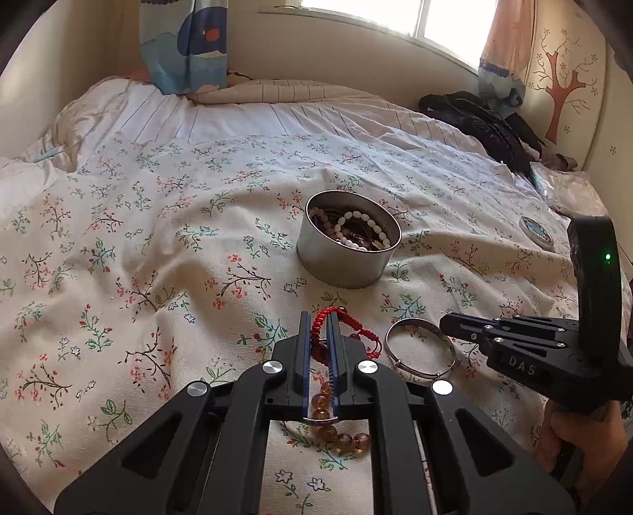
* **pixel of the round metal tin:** 340,261
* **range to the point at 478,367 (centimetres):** 16
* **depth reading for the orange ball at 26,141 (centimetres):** not in frame
